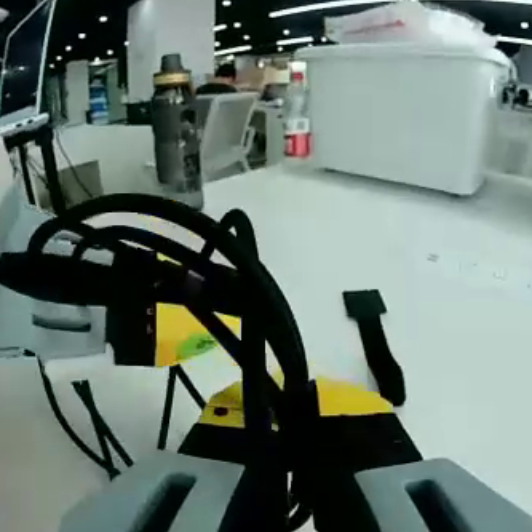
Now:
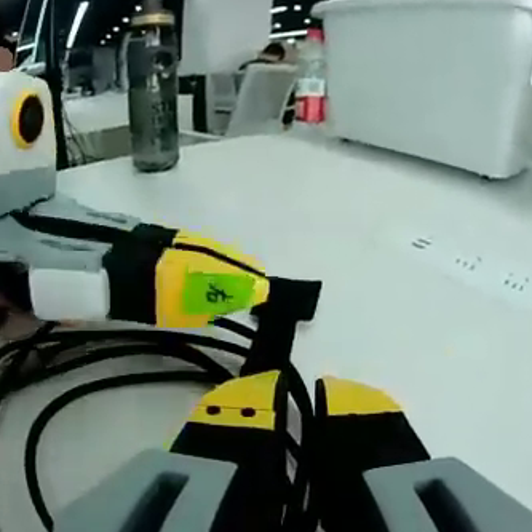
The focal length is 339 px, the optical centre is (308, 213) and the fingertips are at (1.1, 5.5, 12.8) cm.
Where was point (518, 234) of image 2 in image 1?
[486, 238]
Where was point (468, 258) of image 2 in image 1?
[448, 260]
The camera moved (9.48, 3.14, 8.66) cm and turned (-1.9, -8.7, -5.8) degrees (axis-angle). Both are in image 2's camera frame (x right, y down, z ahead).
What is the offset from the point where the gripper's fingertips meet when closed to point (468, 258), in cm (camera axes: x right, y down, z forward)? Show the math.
Same point in image 1: (448, 260)
Lens distortion: too large to triangulate
Depth by eye ≈ 23.8 cm
Right of the camera ≈ 12.3 cm
Down from the camera ≈ 3.4 cm
From the fingertips = (right, down, depth) − fingertips = (12.3, 3.4, 23.8) − (1.1, 5.5, 12.8) = (11.2, -2.1, 11.0) cm
Between the fingers? no
